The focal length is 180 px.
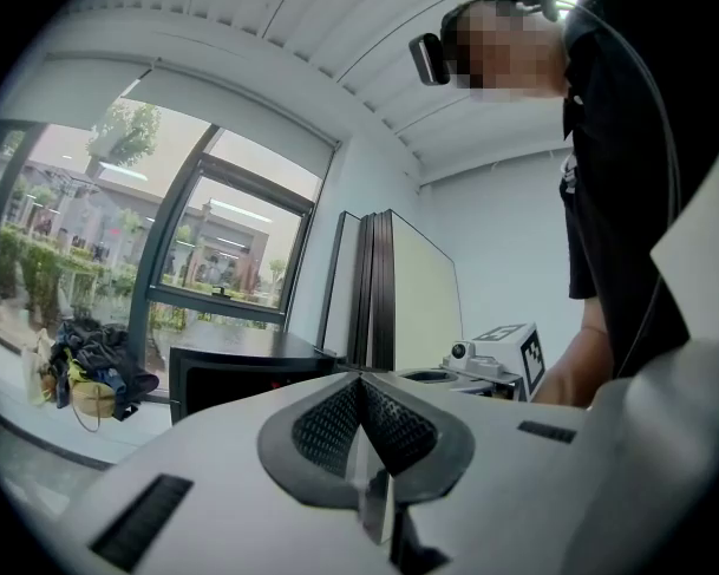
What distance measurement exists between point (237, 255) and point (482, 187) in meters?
2.160

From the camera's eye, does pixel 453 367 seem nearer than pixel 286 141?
Yes

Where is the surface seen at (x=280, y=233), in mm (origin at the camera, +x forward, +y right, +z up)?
(1201, -572, 395)

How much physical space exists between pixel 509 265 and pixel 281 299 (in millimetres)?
1747

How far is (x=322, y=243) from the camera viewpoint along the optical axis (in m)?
1.077

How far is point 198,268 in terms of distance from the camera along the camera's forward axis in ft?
2.808

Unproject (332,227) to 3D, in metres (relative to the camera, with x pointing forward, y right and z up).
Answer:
(1.117, -0.176, 0.392)

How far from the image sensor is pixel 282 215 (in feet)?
3.957

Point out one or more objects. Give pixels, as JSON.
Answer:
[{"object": "fridge", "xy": [246, 374]}]

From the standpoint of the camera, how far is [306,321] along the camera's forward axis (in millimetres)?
1006

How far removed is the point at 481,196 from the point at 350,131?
1.329 m

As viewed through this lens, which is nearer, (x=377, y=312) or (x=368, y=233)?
(x=377, y=312)

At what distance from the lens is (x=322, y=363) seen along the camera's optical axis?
0.436 m

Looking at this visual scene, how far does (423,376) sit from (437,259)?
1215 millimetres

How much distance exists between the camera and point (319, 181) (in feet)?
4.332

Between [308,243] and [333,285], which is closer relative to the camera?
[333,285]

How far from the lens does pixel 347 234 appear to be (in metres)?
1.107

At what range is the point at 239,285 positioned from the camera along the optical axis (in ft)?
3.358
